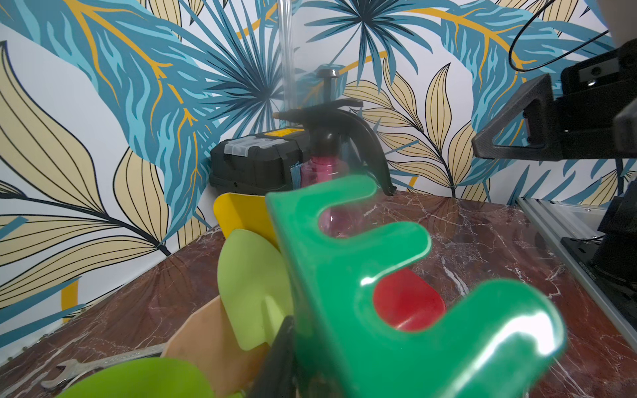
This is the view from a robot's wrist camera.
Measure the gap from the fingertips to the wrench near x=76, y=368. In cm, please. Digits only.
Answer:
35.6
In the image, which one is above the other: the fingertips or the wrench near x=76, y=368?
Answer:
the fingertips
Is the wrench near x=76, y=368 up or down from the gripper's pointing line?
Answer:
down
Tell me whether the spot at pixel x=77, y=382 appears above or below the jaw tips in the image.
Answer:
below
